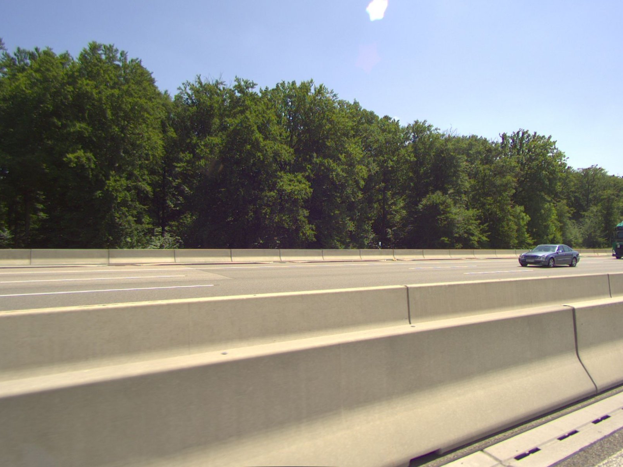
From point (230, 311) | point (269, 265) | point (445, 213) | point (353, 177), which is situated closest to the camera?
point (230, 311)

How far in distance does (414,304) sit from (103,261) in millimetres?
19430

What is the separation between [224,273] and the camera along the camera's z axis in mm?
16025

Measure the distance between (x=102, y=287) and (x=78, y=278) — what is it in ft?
9.48

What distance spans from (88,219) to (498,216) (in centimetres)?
6541

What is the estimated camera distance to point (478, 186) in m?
75.8

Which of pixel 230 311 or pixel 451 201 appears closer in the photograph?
pixel 230 311

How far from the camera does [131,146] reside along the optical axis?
44.4 metres

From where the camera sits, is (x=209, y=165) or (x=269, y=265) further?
(x=209, y=165)

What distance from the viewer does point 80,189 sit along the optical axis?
39.4 meters

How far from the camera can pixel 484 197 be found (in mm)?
73042

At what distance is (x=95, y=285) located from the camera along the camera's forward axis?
1106 cm

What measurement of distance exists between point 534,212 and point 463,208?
18.8m

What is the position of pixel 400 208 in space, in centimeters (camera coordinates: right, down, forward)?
(1658, -441, 7244)

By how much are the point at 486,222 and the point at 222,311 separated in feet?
245

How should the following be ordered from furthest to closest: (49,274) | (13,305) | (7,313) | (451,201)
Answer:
(451,201) → (49,274) → (13,305) → (7,313)

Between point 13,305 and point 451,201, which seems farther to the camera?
point 451,201

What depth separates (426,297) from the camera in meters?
5.53

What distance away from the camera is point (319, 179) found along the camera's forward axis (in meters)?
54.0

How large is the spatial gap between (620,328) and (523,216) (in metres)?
81.5

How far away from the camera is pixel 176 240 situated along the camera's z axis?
5099 centimetres

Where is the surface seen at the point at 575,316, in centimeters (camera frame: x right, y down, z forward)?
(277, 84, 415)

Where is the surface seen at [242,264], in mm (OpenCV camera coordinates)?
(-4018, 1732, 22091)
